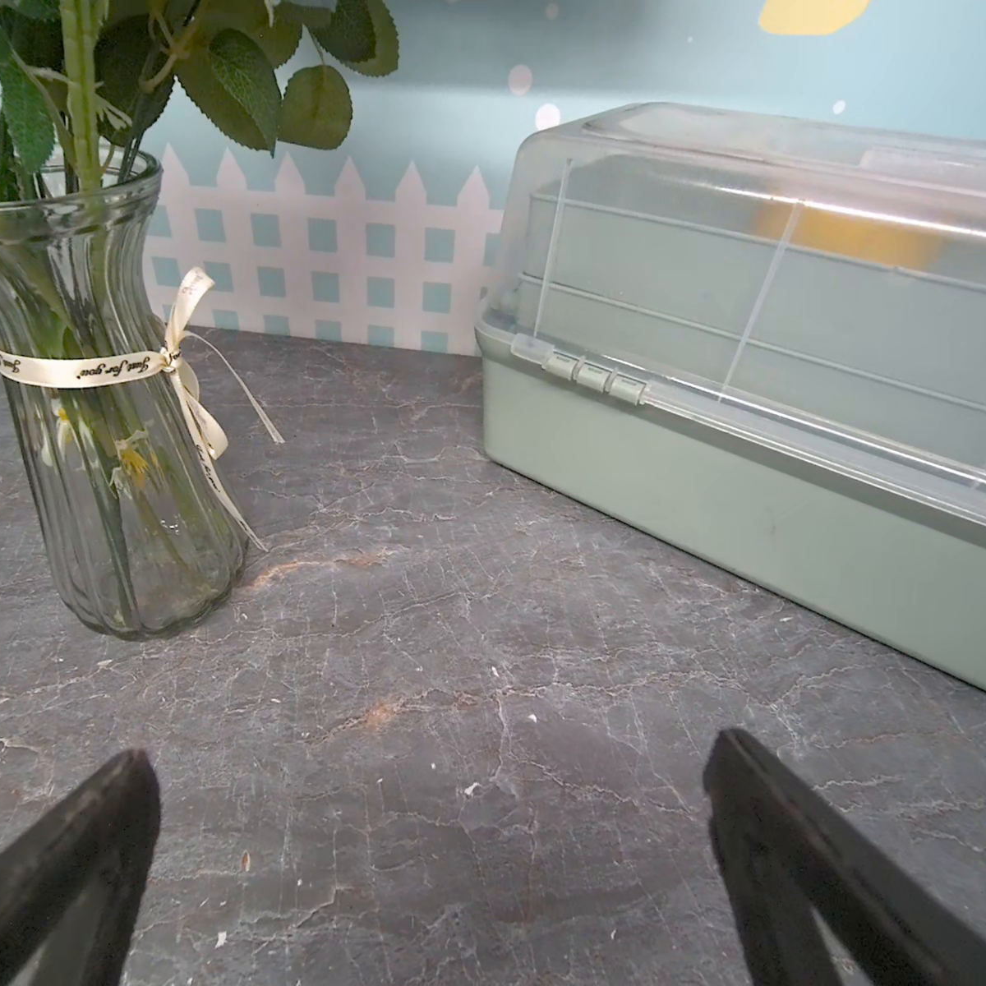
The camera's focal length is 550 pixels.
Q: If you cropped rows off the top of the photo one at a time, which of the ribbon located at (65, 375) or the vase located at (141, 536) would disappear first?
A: The ribbon
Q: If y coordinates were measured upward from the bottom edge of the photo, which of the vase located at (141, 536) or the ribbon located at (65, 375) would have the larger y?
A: The ribbon
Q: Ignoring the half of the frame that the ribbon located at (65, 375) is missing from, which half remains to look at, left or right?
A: Left
